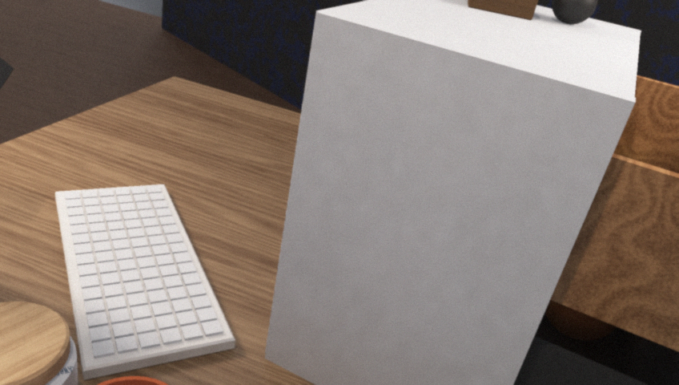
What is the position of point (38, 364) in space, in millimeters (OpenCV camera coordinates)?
(-189, 108, 365)

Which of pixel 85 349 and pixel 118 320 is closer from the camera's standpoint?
pixel 85 349

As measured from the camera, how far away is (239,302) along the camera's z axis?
604mm

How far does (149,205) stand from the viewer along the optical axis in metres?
0.706

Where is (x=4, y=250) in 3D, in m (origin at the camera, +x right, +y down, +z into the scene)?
(-0.353, 0.061, 0.612)

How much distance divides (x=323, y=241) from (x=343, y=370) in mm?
123

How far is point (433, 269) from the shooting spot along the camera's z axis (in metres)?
0.427

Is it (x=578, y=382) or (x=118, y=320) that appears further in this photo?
(x=118, y=320)

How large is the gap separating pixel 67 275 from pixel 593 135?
504 mm

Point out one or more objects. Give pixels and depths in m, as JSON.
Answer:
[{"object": "keyboard", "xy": [135, 281], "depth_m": 0.584}]

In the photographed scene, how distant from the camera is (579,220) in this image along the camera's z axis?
1.202ft

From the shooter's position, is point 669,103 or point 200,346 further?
point 669,103

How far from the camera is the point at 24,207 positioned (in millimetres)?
687

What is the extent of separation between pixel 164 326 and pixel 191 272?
87 mm

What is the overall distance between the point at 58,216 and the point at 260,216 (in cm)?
24.1

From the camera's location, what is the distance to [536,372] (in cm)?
44.1

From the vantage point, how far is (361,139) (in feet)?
1.360

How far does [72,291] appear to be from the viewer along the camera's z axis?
55.7cm
